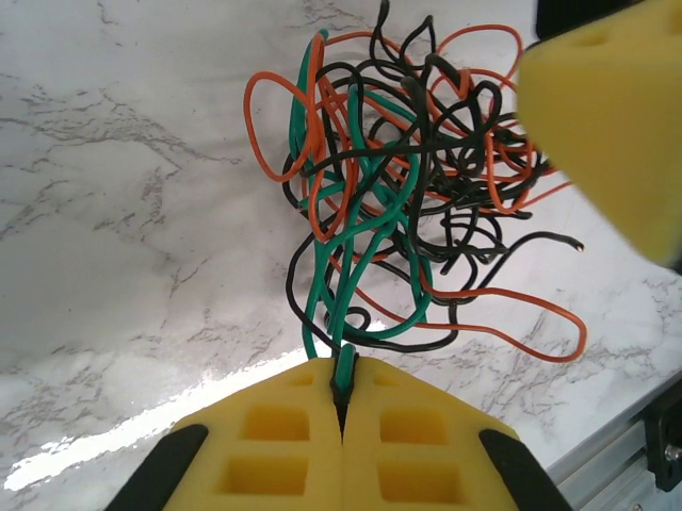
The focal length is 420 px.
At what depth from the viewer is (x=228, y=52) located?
0.14 m

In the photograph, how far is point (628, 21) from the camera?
2.35 inches

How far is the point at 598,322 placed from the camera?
263 mm

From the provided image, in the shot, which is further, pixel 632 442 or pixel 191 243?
pixel 632 442

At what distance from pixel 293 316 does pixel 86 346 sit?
71 mm

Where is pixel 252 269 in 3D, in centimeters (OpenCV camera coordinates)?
(-3.2, 0.6, 15.5)

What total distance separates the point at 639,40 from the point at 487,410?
0.669 feet

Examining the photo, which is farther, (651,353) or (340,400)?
(651,353)

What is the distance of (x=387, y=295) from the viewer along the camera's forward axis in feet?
0.61

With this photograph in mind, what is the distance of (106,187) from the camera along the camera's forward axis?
13.1 cm

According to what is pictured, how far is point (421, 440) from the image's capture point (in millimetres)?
73

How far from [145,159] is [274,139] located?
0.05m

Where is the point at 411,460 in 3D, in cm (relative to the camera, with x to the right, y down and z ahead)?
(1.0, 2.9, 5.9)

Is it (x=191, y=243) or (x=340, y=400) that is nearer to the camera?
(x=340, y=400)

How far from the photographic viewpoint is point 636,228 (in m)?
0.06

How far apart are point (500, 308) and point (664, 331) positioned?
0.590 ft

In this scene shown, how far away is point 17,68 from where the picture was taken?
0.12 m
